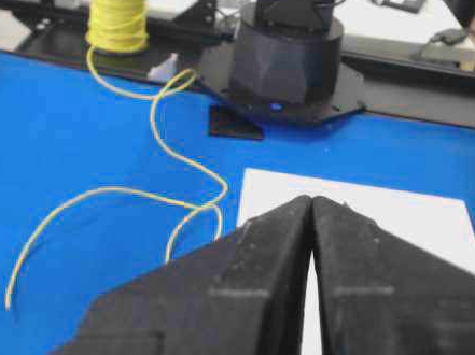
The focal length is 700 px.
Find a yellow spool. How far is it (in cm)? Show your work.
Position in the image: (120, 10)
Opposite edges: (89, 10), (146, 12)
Size in pixels = √((146 - 89)² + (12 - 10)²) = 57 px
Actual size ≈ 6.6 cm
Depth = focal length · actual size / size in pixels = 700 · 6.6 / 57 = 81.1 cm
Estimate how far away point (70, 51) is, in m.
0.847
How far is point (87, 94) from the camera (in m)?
0.752
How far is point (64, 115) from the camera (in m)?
0.706
